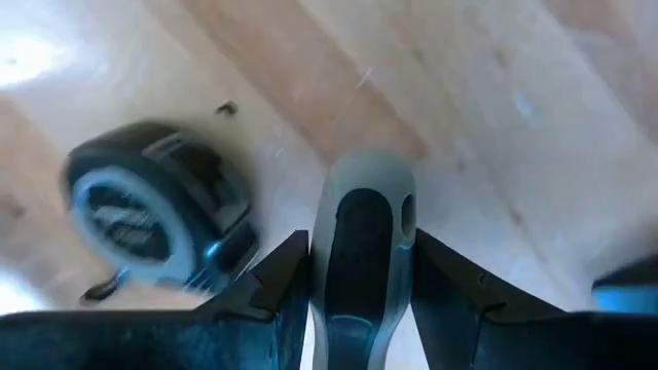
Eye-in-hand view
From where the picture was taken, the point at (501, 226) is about 10 cm away.
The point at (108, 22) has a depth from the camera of 12 cm.
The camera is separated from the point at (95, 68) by 13 cm.
